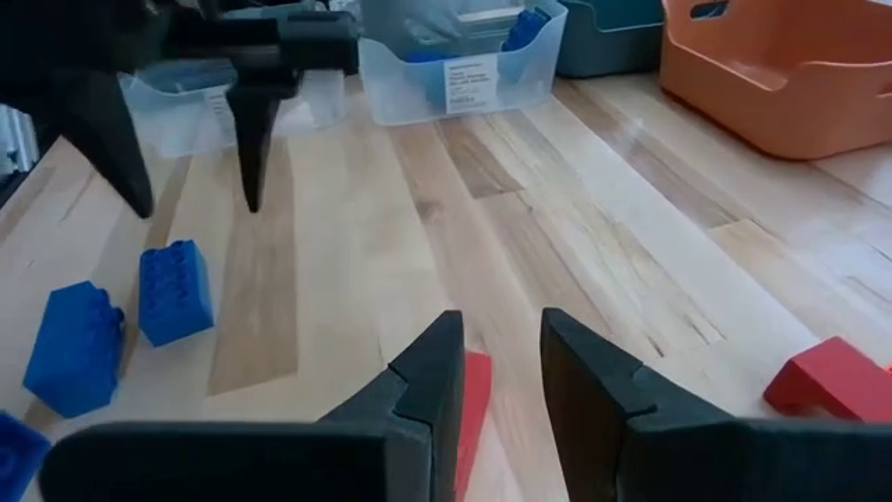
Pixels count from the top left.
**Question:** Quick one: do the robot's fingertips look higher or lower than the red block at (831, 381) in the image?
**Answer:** higher

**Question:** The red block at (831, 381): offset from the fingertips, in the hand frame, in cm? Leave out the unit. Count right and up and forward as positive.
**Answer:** 14.1, -5.6, 5.7

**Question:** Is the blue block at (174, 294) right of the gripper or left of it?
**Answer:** left

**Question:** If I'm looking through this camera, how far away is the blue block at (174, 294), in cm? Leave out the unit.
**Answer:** 25.2

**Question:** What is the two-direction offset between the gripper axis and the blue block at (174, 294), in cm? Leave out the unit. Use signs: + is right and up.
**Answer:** -16.8, -5.4

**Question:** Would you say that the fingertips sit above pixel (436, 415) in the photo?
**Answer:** yes

